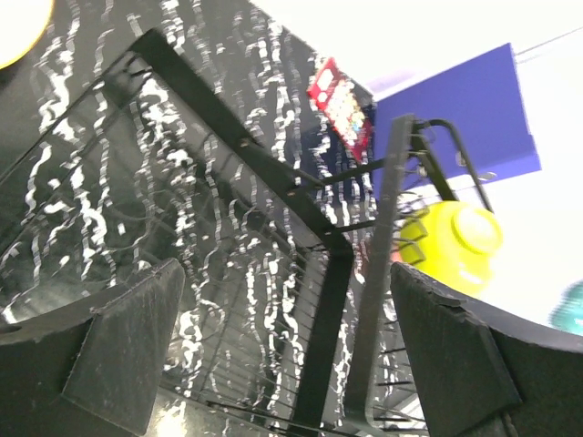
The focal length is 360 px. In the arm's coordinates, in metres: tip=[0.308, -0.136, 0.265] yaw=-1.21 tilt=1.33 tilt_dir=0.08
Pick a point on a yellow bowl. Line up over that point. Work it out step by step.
Yellow bowl: at (456, 236)
Spot straight below the gripper: (68, 304)
Gap right in the image ≈ 0.229 m
Gap up in the image ≈ 0.068 m
Image right, in the arm's axes = (cos(yaw), sin(yaw)) = (cos(-1.21), sin(-1.21)) = (0.353, -0.936)
Image up, in the arm's axes = (-sin(yaw), cos(yaw)) = (0.936, 0.353)
Move = gap right × image right + gap up × image up = 0.229 × (0.353, -0.936) + 0.068 × (0.936, 0.353) = (0.144, -0.190) m
New position = tip + move = (0.308, -0.136) + (0.144, -0.190) = (0.452, -0.326) m
Length of the move = √(0.144² + (-0.190)²) = 0.238 m
Lined up before moving (within 0.02 m)? 0.238 ≥ 0.02, so no
